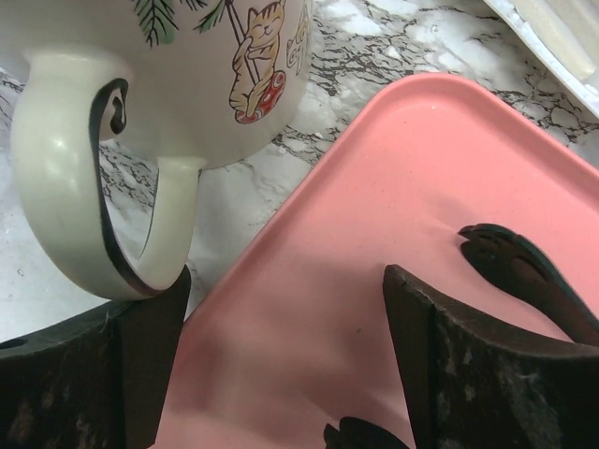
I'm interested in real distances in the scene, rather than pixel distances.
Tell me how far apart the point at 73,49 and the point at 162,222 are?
70 millimetres

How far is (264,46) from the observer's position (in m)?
0.098

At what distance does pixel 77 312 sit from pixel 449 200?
0.167 m

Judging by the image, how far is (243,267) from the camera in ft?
0.496

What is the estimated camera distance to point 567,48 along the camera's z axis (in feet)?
0.469

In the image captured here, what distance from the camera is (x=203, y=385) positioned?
151 mm

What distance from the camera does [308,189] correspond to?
15.4cm

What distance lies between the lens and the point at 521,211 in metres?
0.154

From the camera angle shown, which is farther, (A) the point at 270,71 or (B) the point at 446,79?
(B) the point at 446,79

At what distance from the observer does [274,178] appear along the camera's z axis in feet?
0.532

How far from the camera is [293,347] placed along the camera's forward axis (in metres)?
0.152

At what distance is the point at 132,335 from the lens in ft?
0.306

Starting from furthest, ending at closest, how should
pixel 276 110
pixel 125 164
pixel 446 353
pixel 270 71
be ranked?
pixel 125 164, pixel 276 110, pixel 270 71, pixel 446 353

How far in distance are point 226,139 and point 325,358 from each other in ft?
0.311

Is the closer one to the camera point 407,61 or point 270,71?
point 270,71

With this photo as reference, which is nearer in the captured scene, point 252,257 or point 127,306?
point 127,306

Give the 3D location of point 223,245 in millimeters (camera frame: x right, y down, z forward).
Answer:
(-34, 8, 159)

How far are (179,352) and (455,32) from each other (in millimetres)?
187

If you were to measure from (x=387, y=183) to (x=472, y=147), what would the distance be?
40mm

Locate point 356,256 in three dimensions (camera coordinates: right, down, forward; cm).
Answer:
(2.3, 1.2, 15.5)

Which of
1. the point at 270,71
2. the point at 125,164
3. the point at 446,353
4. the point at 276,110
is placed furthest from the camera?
the point at 125,164

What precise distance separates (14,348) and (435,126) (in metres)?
0.160

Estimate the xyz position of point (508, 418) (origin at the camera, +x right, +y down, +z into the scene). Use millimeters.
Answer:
(36, 33, 63)
